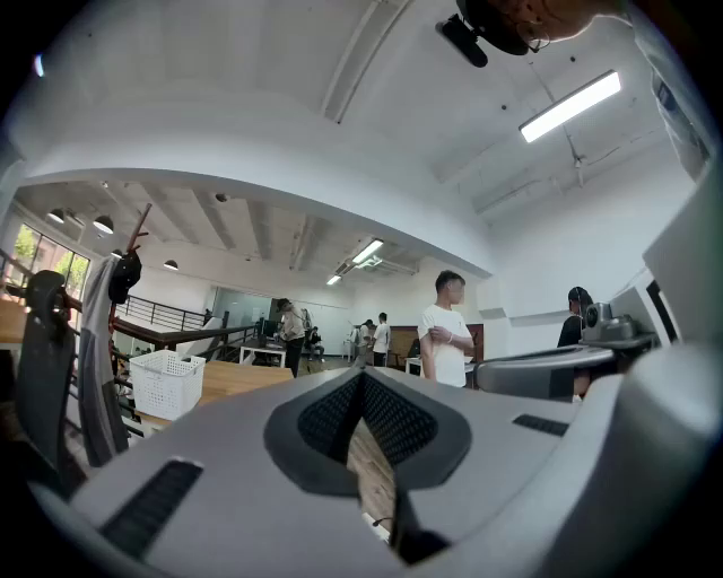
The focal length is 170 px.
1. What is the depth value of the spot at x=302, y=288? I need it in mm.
6260 millimetres.
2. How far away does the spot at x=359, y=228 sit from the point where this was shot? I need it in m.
1.525 metres.
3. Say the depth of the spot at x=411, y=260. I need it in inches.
173.1 inches.
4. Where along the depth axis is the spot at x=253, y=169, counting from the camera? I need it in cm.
103.0 centimetres.
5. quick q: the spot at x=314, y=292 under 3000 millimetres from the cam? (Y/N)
N.
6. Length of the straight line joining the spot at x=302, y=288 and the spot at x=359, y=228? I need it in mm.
5261 millimetres.
